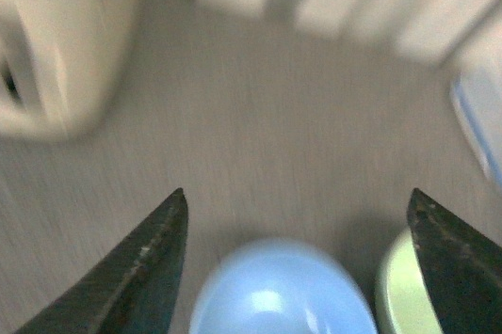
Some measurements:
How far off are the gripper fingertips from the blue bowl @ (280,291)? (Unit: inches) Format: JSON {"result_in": 8.2}
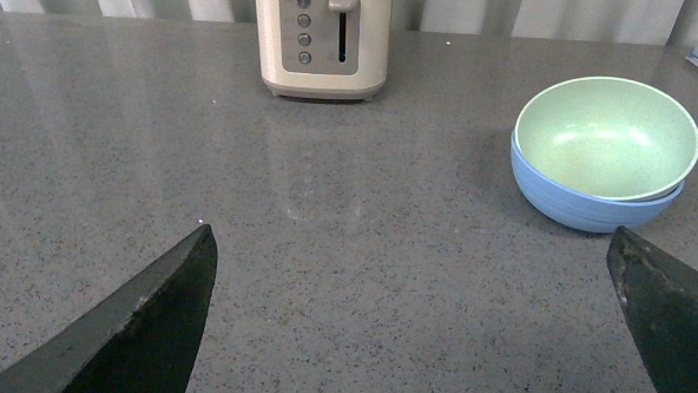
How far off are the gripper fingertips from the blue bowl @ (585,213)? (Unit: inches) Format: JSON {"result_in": 11.4}
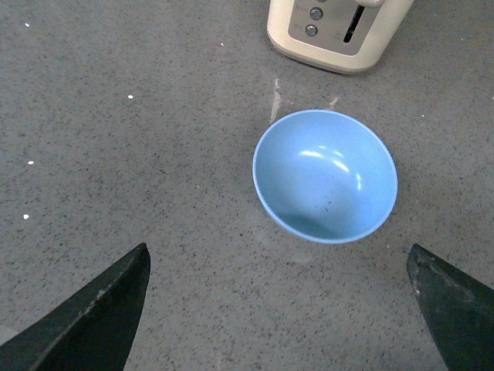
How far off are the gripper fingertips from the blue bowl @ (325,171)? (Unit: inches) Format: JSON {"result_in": 9.8}
